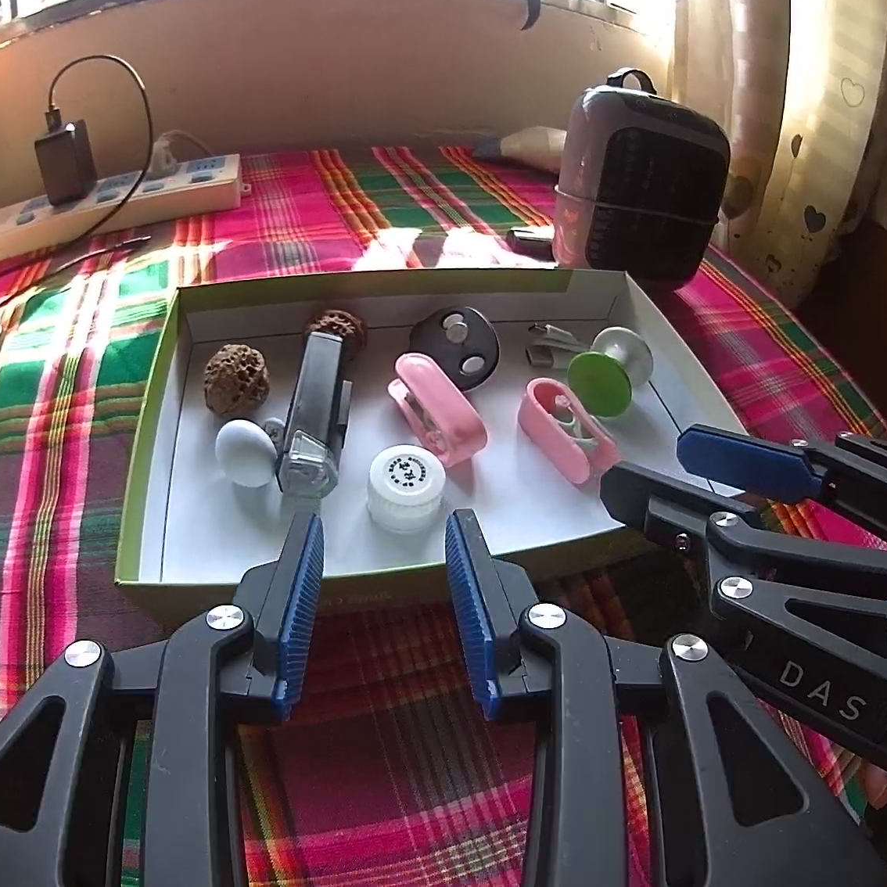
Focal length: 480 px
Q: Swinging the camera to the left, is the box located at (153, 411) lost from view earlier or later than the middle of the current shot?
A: Later.
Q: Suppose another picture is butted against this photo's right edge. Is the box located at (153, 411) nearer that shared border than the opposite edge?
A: No.
